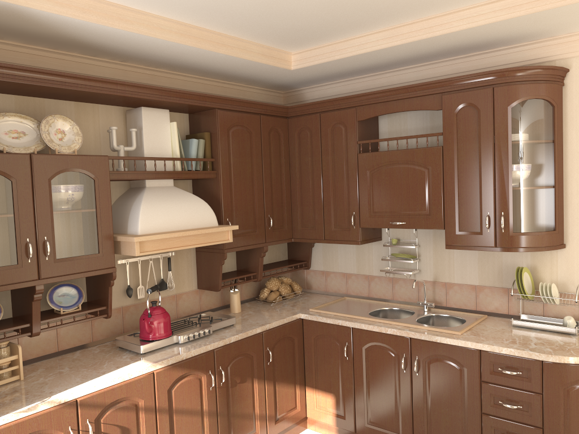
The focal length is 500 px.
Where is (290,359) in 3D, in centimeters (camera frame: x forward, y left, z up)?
(338, -1, -96)

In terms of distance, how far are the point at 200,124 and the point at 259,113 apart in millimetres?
438

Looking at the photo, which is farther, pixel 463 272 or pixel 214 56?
pixel 463 272

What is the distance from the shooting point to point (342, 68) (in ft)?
11.1

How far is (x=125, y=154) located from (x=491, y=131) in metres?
2.17

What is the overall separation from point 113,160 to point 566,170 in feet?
8.42

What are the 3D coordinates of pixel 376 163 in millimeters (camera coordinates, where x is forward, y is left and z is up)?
(3335, -581, 359)

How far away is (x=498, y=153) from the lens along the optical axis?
2832 millimetres

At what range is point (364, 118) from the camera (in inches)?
133

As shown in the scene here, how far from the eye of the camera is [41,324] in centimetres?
270

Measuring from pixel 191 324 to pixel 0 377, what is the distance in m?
1.05

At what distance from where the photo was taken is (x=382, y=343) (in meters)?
3.07

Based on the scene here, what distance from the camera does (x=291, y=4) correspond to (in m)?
2.46

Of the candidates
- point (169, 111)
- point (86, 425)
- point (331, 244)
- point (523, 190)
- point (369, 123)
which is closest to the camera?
point (86, 425)

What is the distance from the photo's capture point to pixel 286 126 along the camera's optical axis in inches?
149

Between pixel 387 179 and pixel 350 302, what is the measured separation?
0.99 m

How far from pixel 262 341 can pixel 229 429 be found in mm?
542

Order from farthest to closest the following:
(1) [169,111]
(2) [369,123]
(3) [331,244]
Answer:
(3) [331,244] → (2) [369,123] → (1) [169,111]

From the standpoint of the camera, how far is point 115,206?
2.97 m

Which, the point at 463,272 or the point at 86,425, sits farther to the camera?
the point at 463,272

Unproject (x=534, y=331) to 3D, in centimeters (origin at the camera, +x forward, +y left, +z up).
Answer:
(285, -139, -65)

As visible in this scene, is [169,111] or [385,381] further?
[169,111]

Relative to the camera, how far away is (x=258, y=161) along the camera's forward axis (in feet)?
11.6
